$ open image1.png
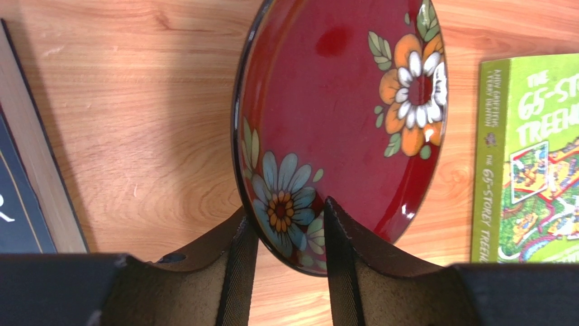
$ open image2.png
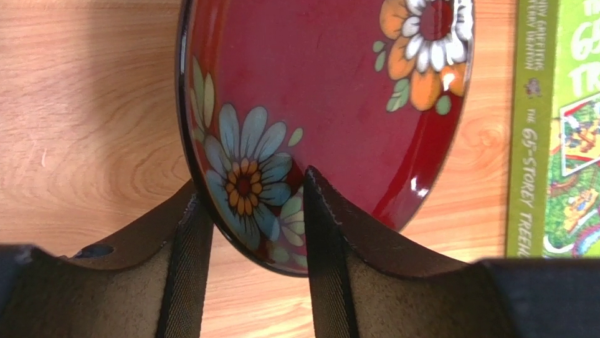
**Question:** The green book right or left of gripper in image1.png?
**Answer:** Right.

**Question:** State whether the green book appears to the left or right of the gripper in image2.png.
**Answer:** Right.

